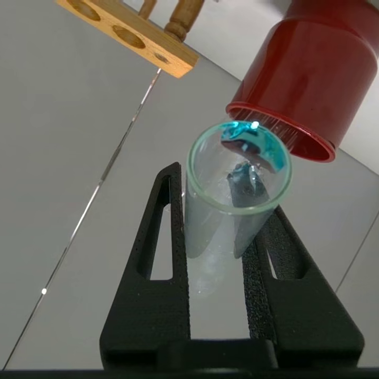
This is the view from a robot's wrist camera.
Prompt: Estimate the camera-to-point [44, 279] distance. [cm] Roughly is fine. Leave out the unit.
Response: 43

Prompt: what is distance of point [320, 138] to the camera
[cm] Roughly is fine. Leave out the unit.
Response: 21

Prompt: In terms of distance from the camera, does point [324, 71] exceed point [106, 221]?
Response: No

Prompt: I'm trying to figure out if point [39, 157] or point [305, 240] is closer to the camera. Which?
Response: point [39, 157]

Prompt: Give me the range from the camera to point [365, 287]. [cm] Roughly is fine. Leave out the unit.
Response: 58

